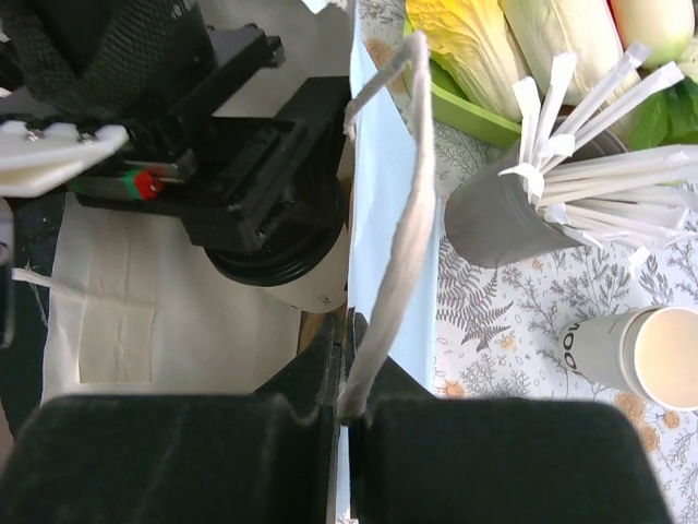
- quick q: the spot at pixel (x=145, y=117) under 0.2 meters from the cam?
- Yes
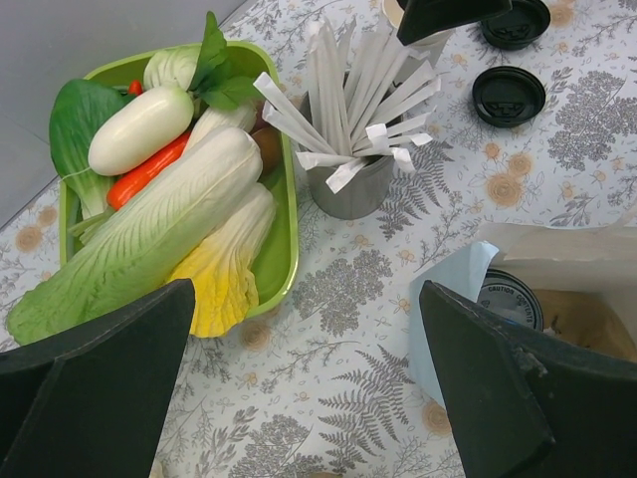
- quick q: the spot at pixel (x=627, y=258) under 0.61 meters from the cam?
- Yes
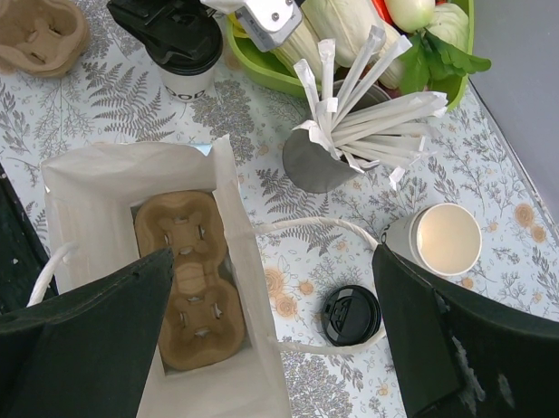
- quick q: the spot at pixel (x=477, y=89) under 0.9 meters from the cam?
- Yes
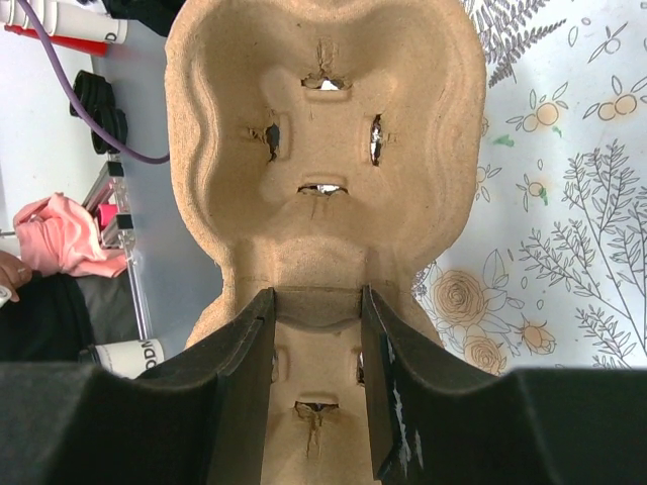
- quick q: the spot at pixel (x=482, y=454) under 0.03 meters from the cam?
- No
